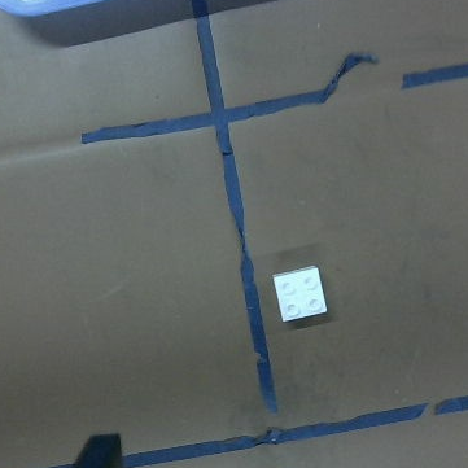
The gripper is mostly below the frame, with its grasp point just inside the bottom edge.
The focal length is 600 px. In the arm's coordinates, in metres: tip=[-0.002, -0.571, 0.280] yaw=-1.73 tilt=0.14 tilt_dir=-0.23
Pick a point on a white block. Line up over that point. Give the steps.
White block: at (300, 293)
Going straight down, the gripper lands at: (273, 318)
Error right in the picture ≈ 0.018 m
Error up in the picture ≈ 0.019 m
Picture right, in the arm's axes = (cos(yaw), sin(yaw)) = (cos(-1.73), sin(-1.73)) = (-0.159, -0.987)
Picture up, in the arm's axes = (-sin(yaw), cos(yaw)) = (0.987, -0.159)
Move = error right × picture right + error up × picture up = 0.018 × (-0.159, -0.987) + 0.019 × (0.987, -0.159) = (0.016, -0.021) m
Target = tip + move = (-0.002, -0.571) + (0.016, -0.021) = (0.014, -0.592) m
Length of the move = √(0.016² + (-0.021)²) = 0.026 m
Already lined up (within 0.02 m)? 0.026 ≥ 0.02, so no
